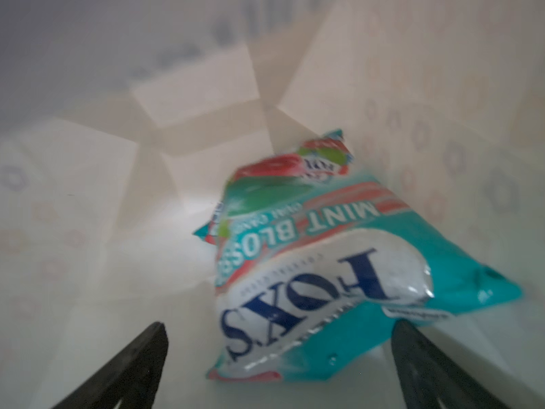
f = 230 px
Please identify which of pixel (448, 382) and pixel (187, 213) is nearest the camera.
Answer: pixel (448, 382)
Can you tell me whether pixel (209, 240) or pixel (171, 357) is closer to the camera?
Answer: pixel (171, 357)
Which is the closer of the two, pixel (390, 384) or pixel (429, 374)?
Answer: pixel (429, 374)
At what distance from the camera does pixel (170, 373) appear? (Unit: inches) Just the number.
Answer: 4.8
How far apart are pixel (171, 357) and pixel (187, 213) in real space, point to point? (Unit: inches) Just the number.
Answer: 3.8
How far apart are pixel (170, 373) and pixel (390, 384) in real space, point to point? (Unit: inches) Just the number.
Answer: 4.4
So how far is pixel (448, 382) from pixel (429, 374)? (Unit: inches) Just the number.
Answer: 0.3
